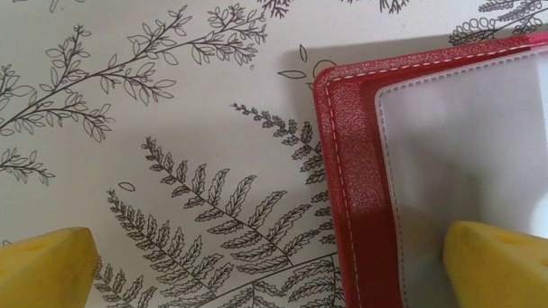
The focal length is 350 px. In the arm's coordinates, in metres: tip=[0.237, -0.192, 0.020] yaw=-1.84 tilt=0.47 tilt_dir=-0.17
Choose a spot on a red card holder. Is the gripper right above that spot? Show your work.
Red card holder: at (350, 194)
Going straight down, the gripper lands at: (270, 230)
Offset right in the image: about 0.022 m
Offset up in the image: about 0.012 m
Image right, in the arm's axes = (cos(yaw), sin(yaw)) = (cos(-1.84), sin(-1.84)) = (-0.266, -0.964)
Image up, in the arm's axes = (-sin(yaw), cos(yaw)) = (0.964, -0.266)
Move = offset right * image right + offset up * image up = 0.022 * (-0.266, -0.964) + 0.012 * (0.964, -0.266) = (0.006, -0.024) m
Goal = tip + move = (0.237, -0.192) + (0.006, -0.024) = (0.243, -0.216) m
Length of the move = sqrt(0.006^2 + (-0.024)^2) = 0.025 m
Lined up (within 0.02 m)? 0.025 >= 0.02, so no
